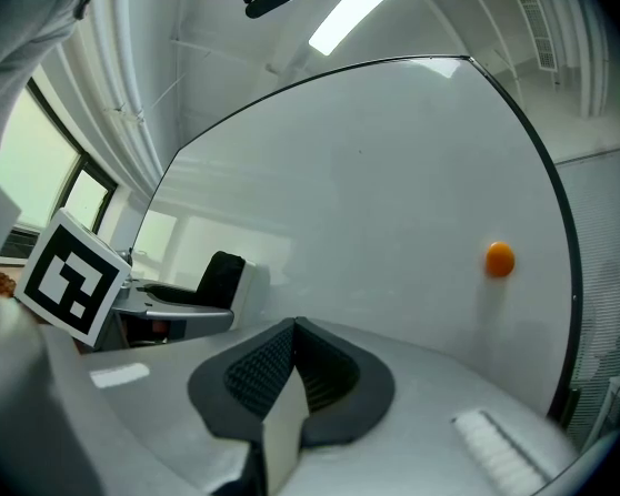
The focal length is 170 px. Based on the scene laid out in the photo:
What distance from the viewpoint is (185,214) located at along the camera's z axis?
14.24 inches

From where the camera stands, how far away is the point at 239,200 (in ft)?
0.90

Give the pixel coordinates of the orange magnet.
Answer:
(498, 260)

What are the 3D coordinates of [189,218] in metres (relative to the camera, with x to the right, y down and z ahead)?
(-0.290, -0.069, 0.342)

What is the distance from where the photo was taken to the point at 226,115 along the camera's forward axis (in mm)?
1930

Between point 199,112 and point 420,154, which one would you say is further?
point 199,112

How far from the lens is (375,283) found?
0.15 metres

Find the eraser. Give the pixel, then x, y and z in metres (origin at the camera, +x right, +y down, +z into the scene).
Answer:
[219, 277], at (-0.102, 0.035, 0.174)

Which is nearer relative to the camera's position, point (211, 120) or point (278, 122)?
point (278, 122)

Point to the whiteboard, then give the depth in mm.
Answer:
(385,194), 172 mm

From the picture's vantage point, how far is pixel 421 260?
0.14 m

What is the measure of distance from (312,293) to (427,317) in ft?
0.36

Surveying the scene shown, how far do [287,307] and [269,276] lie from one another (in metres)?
0.04

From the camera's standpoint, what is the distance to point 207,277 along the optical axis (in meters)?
0.17

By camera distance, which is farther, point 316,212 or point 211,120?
point 211,120

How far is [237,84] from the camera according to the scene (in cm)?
145.3

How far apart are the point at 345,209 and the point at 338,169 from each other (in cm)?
6.3

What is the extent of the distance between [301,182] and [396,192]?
125 millimetres

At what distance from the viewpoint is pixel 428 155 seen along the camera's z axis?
0.530 feet

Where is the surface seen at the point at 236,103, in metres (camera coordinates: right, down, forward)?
(-1.015, -2.028, 1.739)
